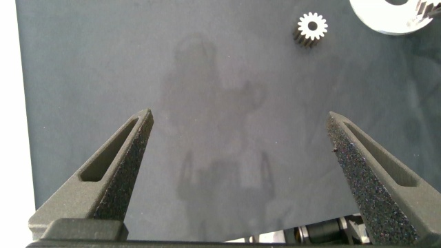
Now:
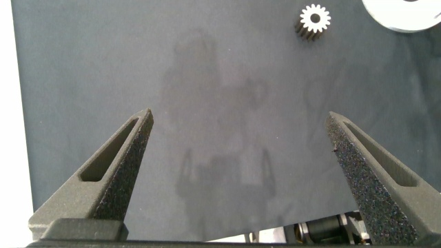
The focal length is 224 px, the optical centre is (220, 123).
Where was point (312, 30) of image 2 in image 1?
[309, 38]
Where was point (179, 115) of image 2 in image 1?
[180, 120]
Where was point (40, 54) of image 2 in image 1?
[45, 61]
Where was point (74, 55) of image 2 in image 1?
[78, 62]
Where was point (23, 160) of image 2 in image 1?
[27, 165]
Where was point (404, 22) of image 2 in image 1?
[398, 29]
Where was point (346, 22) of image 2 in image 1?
[342, 29]
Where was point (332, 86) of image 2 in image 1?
[329, 91]
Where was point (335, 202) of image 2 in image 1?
[334, 206]
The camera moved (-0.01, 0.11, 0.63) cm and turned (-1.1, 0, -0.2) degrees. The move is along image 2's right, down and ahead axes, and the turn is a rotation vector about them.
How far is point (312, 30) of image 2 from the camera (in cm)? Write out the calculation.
Match in image 1: (309, 38)
Lens distortion: small
Without the rotation = (309, 38) rotated by (1.1, 0, 0.2) degrees = (310, 33)
Shift in y = 33 - 30 = 3 px, too small to triangulate
Depth: about 31.4 cm
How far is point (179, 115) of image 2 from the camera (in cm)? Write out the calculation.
Match in image 1: (180, 120)
Lens distortion: small
Without the rotation = (180, 120) rotated by (1.1, 0, 0.2) degrees = (180, 116)
Shift in x = 180 - 179 = 1 px, too small to triangulate
Depth: about 32.3 cm
